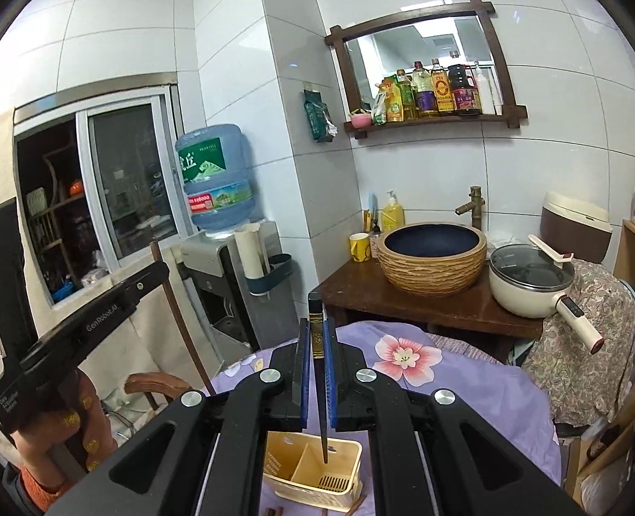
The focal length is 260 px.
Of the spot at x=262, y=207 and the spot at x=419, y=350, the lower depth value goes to the spot at x=419, y=350.
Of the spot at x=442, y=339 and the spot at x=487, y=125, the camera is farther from the spot at x=487, y=125.
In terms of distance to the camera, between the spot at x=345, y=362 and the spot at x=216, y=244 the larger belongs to the spot at x=216, y=244.
